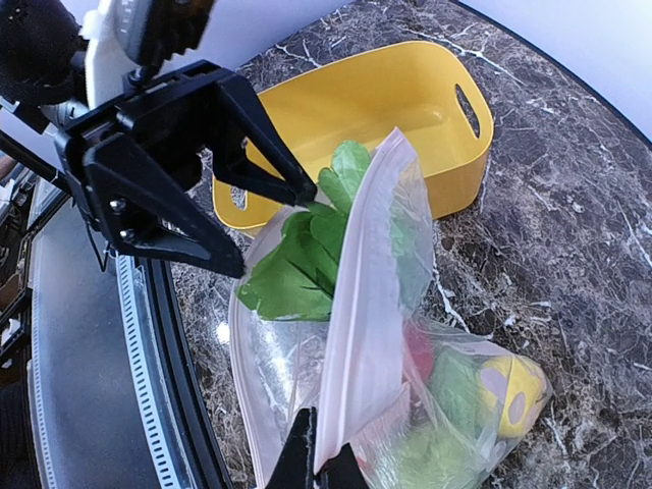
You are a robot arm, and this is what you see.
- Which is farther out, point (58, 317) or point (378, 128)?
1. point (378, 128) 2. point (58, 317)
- 2
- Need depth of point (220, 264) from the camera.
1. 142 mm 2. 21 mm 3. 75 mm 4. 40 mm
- 1
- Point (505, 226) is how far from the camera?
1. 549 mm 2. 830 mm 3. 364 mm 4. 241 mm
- 3
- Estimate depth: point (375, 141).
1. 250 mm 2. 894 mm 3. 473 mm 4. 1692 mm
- 3
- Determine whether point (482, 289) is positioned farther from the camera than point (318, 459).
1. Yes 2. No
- 1
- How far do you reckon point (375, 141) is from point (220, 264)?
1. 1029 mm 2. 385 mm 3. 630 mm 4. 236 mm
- 2
